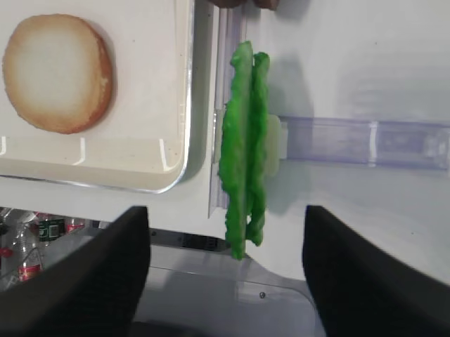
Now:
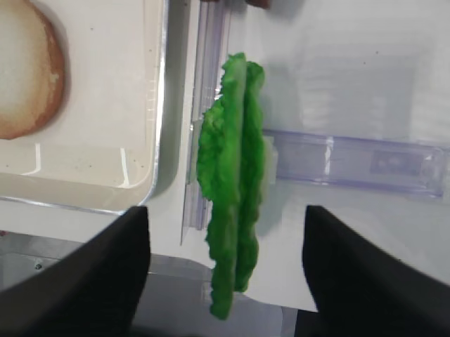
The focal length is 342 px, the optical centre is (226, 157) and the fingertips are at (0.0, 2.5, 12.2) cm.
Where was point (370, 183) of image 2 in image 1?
[378, 161]
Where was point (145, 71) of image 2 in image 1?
[176, 73]
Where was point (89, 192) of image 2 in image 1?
[132, 176]
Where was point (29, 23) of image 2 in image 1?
[85, 39]
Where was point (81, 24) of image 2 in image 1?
[125, 37]
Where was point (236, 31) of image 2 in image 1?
[252, 34]
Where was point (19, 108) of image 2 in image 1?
[76, 107]
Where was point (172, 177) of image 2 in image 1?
[202, 162]
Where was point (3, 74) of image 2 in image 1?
[64, 80]
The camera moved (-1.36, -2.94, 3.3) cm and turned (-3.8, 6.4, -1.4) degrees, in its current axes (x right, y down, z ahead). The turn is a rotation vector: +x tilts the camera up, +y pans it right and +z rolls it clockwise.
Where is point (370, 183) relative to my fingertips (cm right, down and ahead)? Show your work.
Same point in image 1: (378, 161)
Lens distortion: small
With the camera's turn undone = (378, 161) rotated by (3.8, -6.4, 1.4) degrees = (335, 142)
Disparity in y = 142 - 183 = -41 px
Pixels from centre = 142 - 157 = -15 px
Depth = (focal length * move down - pixels from centre * move ahead) / disparity = (342 * (-2.94) - (-15) * 3.3) / (-41) = (-1005.48 - (-49.5)) / (-41) = -955.98 / (-41) = 23.3 cm
Right of the camera ≈ 9.7 cm
Down from the camera ≈ 1.7 cm
Offset = (right, down, depth) - fingertips = (9.7, 1.7, 23.3) - (0.0, 2.5, 12.2) = (9.7, -0.8, 11.1) cm
Would the fingertips close on that exact spot? no
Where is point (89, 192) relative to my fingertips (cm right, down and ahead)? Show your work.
Same point in image 1: (132, 176)
Lens distortion: small
With the camera's turn undone = (132, 176) rotated by (3.8, -6.4, 1.4) degrees = (89, 151)
Disparity in y = 151 - 192 = -41 px
Pixels from centre = 151 - 157 = -6 px
Depth = (focal length * move down - pixels from centre * move ahead) / disparity = (342 * (-2.94) - (-6) * 3.3) / (-41) = (-1005.48 - (-19.8)) / (-41) = -985.68 / (-41) = 24.0 cm
Right of the camera = (x - centre x) * depth / focal length = (89 - 226) * 24.0 / 342 = -9.6 cm
Down from the camera = (y - centre y) * depth / focal length = (192 - 157) * 24.0 / 342 = 2.5 cm
Offset = (right, down, depth) - fingertips = (-9.6, 2.5, 24.0) - (0.0, 2.5, 12.2) = (-9.6, 0.0, 11.8) cm
Would the fingertips close on that exact spot? no
